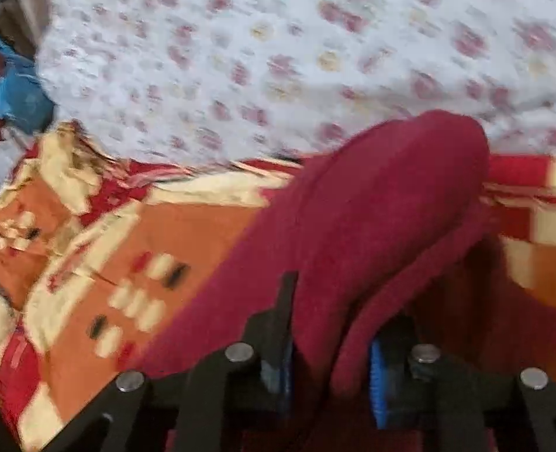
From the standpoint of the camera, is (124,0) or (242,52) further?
(124,0)

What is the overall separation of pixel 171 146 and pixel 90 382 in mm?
363

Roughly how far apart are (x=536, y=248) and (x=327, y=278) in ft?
0.677

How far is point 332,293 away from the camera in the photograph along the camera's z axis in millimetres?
92

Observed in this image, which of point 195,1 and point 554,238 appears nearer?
point 554,238

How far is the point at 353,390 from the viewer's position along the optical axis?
0.287 ft

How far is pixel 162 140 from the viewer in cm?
54.2

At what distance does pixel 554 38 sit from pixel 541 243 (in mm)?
171

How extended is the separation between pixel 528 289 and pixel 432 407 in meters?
0.186

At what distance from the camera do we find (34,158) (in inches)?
26.50

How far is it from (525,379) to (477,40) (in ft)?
0.935

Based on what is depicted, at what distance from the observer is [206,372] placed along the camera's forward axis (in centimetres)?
7.6

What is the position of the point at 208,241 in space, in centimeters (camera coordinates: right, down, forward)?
(-7.6, 1.8, 38.7)

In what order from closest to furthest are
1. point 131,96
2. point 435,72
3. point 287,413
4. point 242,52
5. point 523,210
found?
point 287,413, point 523,210, point 435,72, point 242,52, point 131,96

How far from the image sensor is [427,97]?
0.281 metres

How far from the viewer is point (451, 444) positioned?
0.051 m

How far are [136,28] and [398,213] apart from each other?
58.6 cm

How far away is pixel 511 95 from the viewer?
235 millimetres

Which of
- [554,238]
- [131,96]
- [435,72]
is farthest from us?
[131,96]

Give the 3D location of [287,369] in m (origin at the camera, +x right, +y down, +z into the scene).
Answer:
(0.001, 0.034, 0.082)

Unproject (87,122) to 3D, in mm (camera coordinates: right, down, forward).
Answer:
(-424, -211, 682)

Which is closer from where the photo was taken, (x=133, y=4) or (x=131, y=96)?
(x=133, y=4)

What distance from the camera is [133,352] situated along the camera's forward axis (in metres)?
0.316
